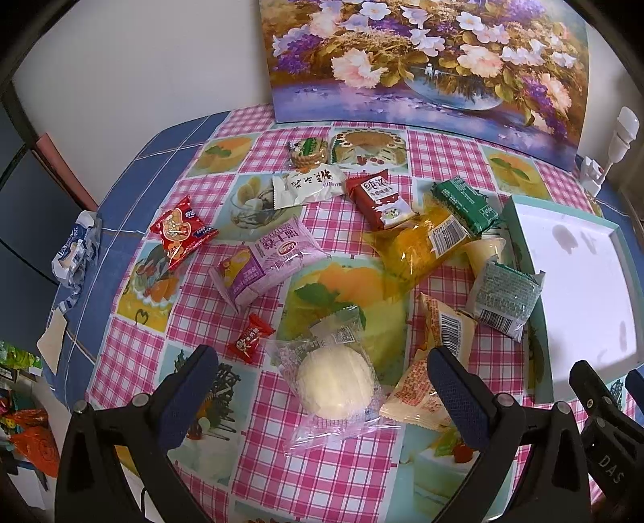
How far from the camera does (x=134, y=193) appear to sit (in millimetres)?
380

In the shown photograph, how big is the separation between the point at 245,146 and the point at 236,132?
0.08m

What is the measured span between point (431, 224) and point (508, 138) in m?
0.31

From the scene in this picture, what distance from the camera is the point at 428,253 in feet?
0.60

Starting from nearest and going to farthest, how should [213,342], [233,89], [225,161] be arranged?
[213,342] → [225,161] → [233,89]

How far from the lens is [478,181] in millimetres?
264

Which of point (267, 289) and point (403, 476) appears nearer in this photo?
point (403, 476)

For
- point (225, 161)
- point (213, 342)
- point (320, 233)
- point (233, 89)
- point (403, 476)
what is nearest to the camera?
point (403, 476)

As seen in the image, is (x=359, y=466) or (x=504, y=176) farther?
(x=504, y=176)

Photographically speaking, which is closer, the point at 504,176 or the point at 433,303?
the point at 433,303

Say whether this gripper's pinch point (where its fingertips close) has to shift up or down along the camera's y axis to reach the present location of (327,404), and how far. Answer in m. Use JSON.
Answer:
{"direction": "down", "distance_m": 0.050}

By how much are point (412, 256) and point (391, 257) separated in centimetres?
1.9

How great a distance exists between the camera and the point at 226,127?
0.42 m

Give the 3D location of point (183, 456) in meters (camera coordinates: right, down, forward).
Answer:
(-0.132, 0.174, 0.162)

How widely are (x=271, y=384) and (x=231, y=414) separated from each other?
4.8 centimetres

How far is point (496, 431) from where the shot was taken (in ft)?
0.16

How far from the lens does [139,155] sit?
47.7 cm

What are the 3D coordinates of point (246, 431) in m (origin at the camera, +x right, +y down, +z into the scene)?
(-0.064, 0.133, 0.174)

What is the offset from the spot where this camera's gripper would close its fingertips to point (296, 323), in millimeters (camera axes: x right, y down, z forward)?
(-21, 7, 86)

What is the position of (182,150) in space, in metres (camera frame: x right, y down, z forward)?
(-0.293, -0.267, 0.413)

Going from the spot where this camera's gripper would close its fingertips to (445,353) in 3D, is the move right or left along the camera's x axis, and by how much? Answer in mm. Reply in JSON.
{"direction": "right", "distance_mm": 54}

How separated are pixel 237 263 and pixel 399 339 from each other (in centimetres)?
15.5

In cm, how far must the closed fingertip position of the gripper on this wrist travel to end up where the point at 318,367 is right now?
4.1

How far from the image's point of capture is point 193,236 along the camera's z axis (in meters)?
0.26

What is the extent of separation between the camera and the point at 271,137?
0.36 meters

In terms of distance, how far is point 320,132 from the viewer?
0.35 meters

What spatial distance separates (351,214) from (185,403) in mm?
239
